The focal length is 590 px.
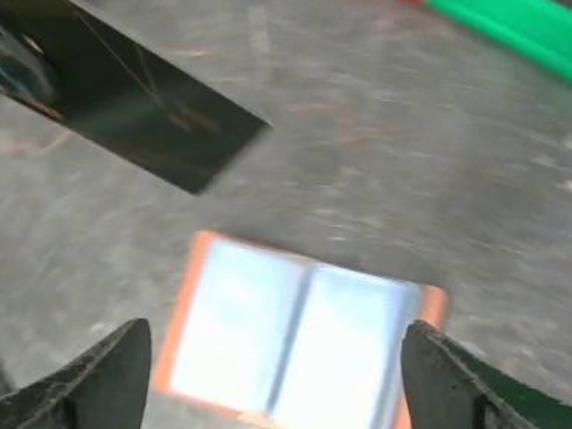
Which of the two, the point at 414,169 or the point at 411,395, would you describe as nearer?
the point at 411,395

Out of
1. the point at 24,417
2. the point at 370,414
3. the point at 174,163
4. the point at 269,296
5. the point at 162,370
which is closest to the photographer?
the point at 24,417

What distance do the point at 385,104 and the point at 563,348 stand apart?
17.7 cm

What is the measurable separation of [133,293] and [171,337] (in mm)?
48

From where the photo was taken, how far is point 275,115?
408 millimetres

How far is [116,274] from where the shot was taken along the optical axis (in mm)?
424

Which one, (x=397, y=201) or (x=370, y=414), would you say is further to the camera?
(x=397, y=201)

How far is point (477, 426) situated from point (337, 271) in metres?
0.254

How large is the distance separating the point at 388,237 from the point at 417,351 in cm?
22.5

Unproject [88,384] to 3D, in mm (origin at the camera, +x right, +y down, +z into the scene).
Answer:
(-34, 29, 99)

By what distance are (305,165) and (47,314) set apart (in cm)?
22.7

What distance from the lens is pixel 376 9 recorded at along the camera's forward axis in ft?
1.308

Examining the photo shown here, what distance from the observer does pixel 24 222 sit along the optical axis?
1.559 feet

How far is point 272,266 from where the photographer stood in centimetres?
35.9

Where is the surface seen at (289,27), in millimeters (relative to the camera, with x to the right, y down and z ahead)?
(2, -129, 423)

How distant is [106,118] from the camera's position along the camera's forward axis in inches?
7.62

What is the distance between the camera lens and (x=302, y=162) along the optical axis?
1.276ft

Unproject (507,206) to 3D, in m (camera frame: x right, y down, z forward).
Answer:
(0.123, -0.004, 0.330)

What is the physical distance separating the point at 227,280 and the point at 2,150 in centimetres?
27.7

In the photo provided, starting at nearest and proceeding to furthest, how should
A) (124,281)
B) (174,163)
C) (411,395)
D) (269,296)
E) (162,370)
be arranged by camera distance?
(411,395) → (174,163) → (269,296) → (162,370) → (124,281)

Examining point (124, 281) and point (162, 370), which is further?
point (124, 281)

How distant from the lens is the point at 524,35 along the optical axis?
0.317m

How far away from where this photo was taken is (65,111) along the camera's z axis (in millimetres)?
194
